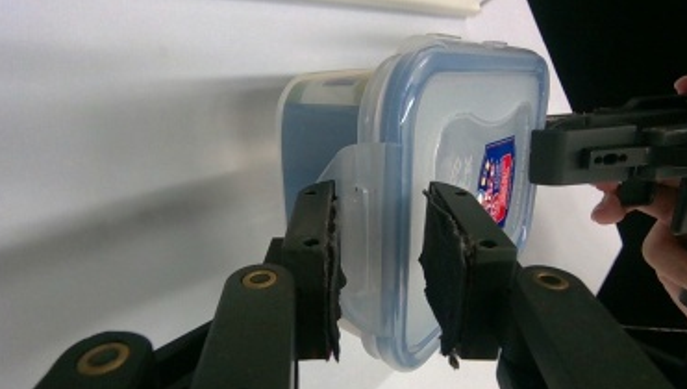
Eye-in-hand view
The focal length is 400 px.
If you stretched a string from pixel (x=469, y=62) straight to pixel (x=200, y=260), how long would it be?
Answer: 10.5cm
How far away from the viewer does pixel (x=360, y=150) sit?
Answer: 9.5cm
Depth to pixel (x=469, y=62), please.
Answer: 11.9cm
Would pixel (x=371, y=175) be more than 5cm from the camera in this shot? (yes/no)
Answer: yes
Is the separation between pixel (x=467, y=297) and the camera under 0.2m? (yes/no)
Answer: yes
